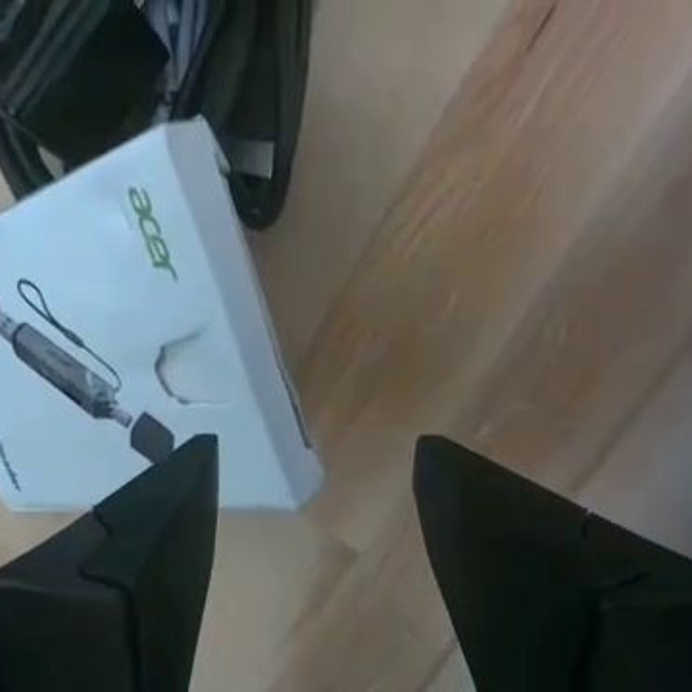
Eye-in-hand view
Along the tool axis, the Acer box at x=125, y=327 sits beyond the tool tip by 0.039 m.
In the tool frame, the up-or-down offset from the tool line to the Acer box at x=125, y=327 is 0.011 m up.
For the fingers to line up with the Acer box at x=125, y=327, the hand should shift 0.041 m to the left.
